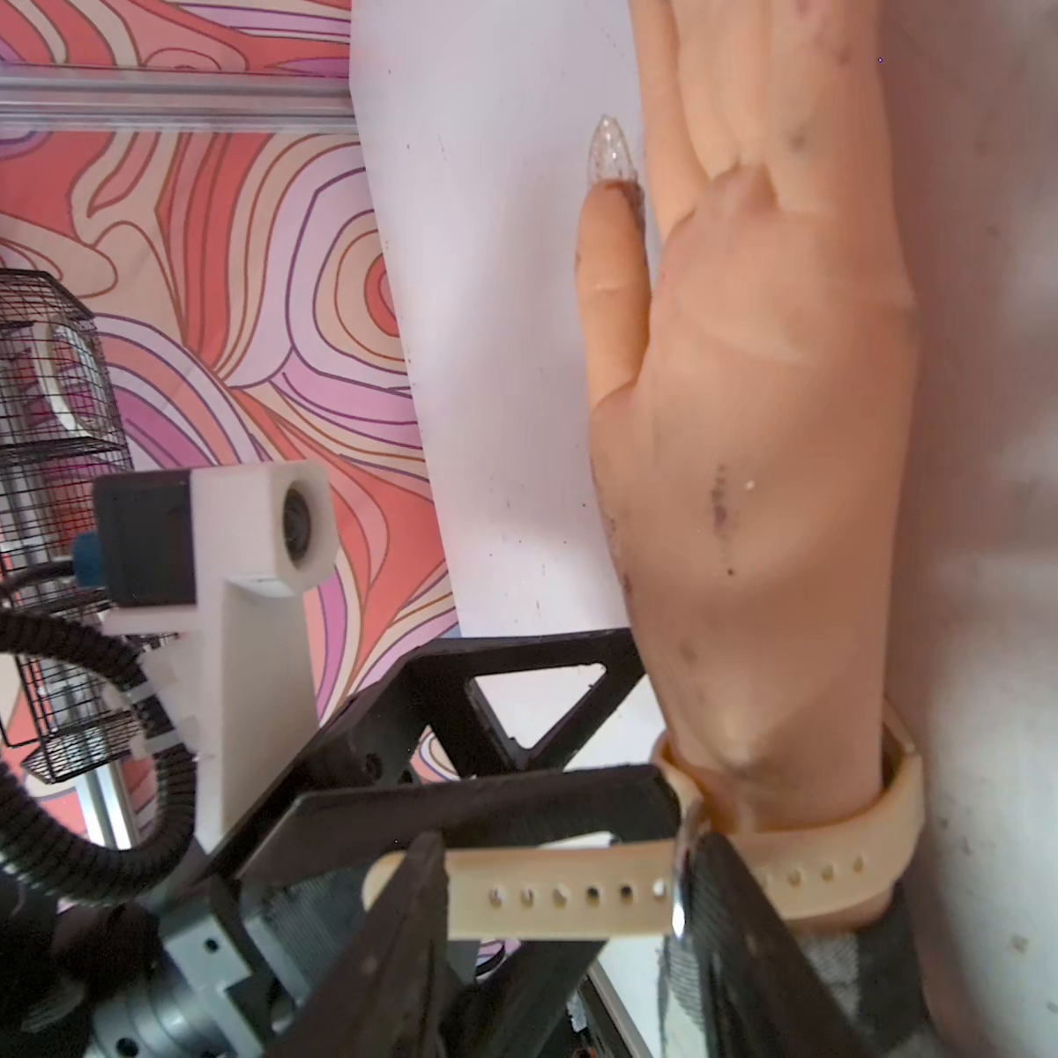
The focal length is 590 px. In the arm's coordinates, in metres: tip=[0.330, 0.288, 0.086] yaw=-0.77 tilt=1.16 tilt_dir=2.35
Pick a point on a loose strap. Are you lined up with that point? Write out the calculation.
Loose strap: at (548, 892)
Going straight down, the gripper lands at: (772, 788)
Offset right in the image ≈ -0.006 m
Offset up in the image ≈ -0.011 m
Image right, in the arm's axes = (cos(yaw), sin(yaw)) = (cos(-0.77), sin(-0.77)) = (0.718, -0.696)
Image up, in the arm's axes = (-sin(yaw), cos(yaw)) = (0.696, 0.718)
Move = offset right × image right + offset up × image up = -0.006 × (0.718, -0.696) + (-0.011) × (0.696, 0.718) = (-0.012, -0.004) m
Target = tip + move = (0.330, 0.288) + (-0.012, -0.004) = (0.318, 0.284) m
Length of the move = √((-0.012)² + (-0.004)²) = 0.013 m
Lined up (within 0.02 m)? 0.013 < 0.02, so yes
